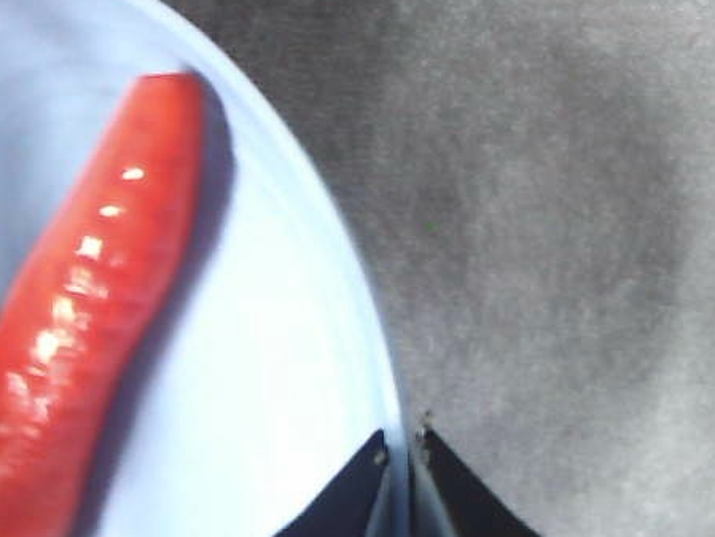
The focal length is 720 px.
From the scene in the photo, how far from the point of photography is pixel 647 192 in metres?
0.198

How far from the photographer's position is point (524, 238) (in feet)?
0.706

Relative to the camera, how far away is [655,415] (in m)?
0.193

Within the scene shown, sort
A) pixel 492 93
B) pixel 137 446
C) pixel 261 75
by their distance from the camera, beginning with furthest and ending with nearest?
pixel 261 75 → pixel 492 93 → pixel 137 446

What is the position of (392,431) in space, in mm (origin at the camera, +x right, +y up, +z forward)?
(6, -27, 119)

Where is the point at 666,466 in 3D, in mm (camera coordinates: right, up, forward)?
(85, -54, 191)

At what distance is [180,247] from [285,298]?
3.0 centimetres

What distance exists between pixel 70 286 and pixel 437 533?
106 millimetres

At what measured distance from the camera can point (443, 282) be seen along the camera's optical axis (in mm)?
228

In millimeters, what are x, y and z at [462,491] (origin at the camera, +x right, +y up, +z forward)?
(15, -32, 101)

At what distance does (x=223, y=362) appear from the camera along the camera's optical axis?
166 mm

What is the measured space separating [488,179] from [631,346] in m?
0.066

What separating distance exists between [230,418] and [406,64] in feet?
0.434

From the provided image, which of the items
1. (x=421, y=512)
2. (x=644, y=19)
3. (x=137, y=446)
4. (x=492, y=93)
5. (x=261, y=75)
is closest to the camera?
(x=421, y=512)

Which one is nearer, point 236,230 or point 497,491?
point 236,230

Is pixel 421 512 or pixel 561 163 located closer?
pixel 421 512

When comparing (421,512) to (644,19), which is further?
(644,19)

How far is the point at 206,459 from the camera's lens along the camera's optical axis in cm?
17.0

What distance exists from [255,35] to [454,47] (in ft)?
0.262

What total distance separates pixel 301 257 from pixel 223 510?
0.212 ft

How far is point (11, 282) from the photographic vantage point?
19.5 cm

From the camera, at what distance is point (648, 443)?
19.3cm

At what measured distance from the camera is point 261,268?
0.516ft
